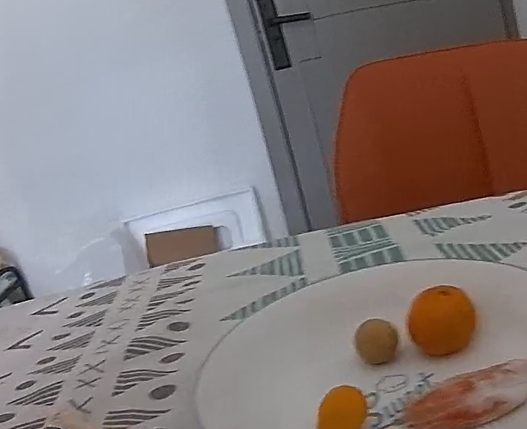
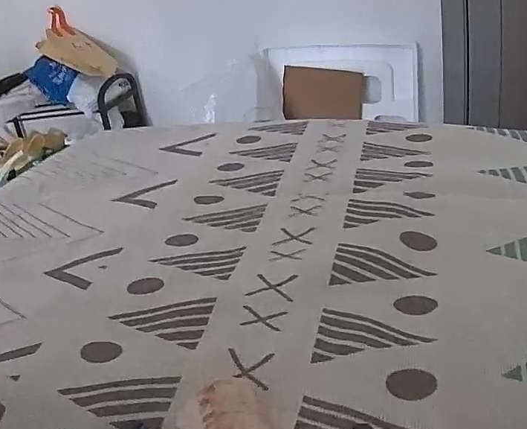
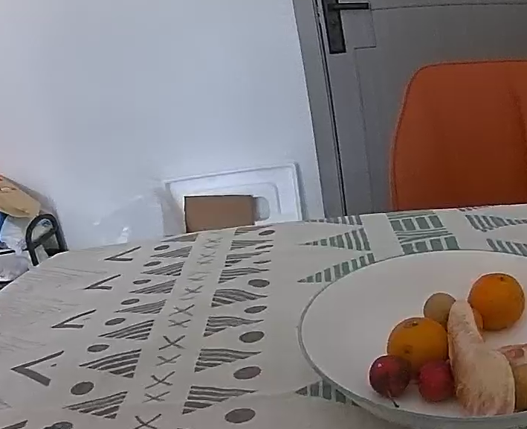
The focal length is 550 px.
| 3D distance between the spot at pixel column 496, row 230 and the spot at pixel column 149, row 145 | 5.1 ft |
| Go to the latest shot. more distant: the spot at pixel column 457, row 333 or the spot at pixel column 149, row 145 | the spot at pixel column 149, row 145 |
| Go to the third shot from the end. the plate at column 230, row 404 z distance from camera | 0.9 ft |
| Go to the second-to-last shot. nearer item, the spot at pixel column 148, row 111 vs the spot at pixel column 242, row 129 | the spot at pixel column 242, row 129 |
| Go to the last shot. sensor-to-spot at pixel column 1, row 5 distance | 6.0 ft |
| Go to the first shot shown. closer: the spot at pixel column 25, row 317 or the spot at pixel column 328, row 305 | the spot at pixel column 328, row 305 |
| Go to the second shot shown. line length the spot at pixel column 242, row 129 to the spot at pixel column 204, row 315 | 0.8 ft |
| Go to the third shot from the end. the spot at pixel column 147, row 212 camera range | 6.1 ft |
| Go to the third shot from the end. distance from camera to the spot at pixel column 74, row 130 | 5.9 ft |
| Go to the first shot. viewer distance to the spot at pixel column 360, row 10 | 5.4 ft |
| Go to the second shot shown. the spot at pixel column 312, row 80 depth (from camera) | 5.3 ft |
